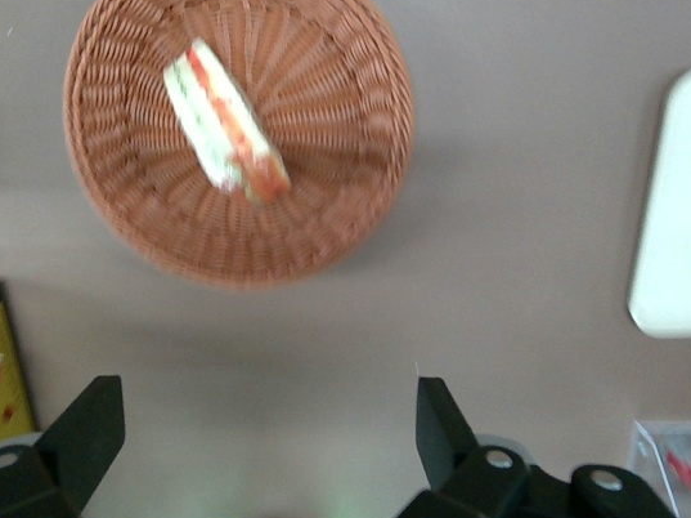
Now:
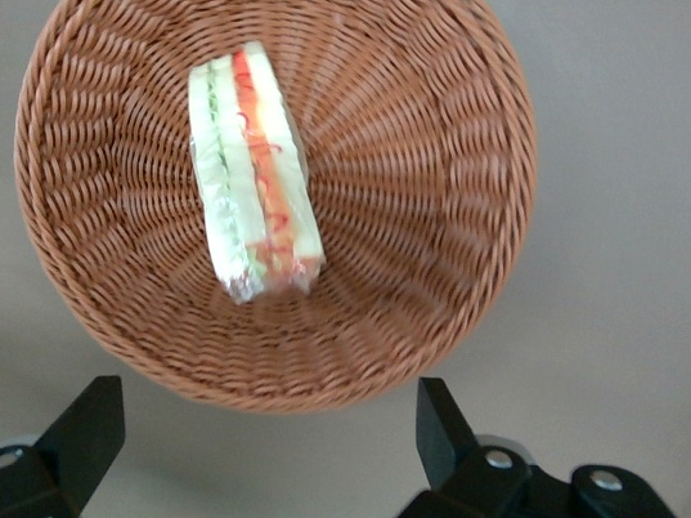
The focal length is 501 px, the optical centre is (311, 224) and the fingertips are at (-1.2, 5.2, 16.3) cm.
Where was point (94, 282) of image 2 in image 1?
[151, 230]
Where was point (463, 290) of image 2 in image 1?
[387, 157]
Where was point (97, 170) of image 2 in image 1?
[127, 159]
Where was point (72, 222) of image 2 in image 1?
[124, 196]
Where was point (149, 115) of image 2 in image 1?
[147, 112]
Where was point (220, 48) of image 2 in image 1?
[177, 50]
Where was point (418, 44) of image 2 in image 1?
[304, 4]
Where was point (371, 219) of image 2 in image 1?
[315, 132]
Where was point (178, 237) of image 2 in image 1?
[192, 189]
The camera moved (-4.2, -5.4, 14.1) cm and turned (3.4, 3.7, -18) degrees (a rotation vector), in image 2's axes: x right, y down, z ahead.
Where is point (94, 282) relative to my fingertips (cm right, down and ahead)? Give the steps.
Match in image 1: (151, 230)
Lens distortion: small
With the camera's turn undone = (151, 230) rotated by (-3.4, -3.7, 18) degrees = (117, 204)
Shift in y = 204 - 282 = -78 px
Pixels from centre = 204 - 224 = -20 px
Depth = (focal length * move down - pixels from centre * move ahead) / shift = (501 * (-5.4) - (-20) * 14.1) / (-78) = (-2705.4 - (-282)) / (-78) = -2423.4 / (-78) = 31.1 cm
Right of the camera = (x - centre x) * depth / focal length = (94 - 311) * 31.1 / 501 = -13.5 cm
Down from the camera = (y - centre y) * depth / focal length = (282 - 224) * 31.1 / 501 = 3.6 cm
From the fingertips = (right, down, depth) - fingertips = (-13.5, 3.6, 31.1) - (-1.2, 5.2, 16.3) = (-12.3, -1.6, 14.8) cm
Is that point where the fingertips would close? no
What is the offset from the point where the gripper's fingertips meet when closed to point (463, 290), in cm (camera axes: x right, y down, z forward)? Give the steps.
Match in image 1: (387, 157)
Lens distortion: small
With the camera's turn undone = (387, 157) rotated by (-3.4, -3.7, 18) degrees = (367, 208)
Shift in x = 367 - 463 = -96 px
Pixels from centre = 367 - 311 = 56 px
Depth = (focal length * move right - pixels from centre * move ahead) / shift = (501 * (-4.2) - 56 * 14.1) / (-96) = (-2104.2 - 789.6) / (-96) = -2893.8 / (-96) = 30.1 cm
Right of the camera = (x - centre x) * depth / focal length = (463 - 311) * 30.1 / 501 = 9.1 cm
Down from the camera = (y - centre y) * depth / focal length = (290 - 224) * 30.1 / 501 = 4.0 cm
From the fingertips = (right, down, depth) - fingertips = (9.1, 4.0, 30.1) - (-1.2, 5.2, 16.3) = (10.3, -1.2, 13.8) cm
Is that point where the fingertips would close? no
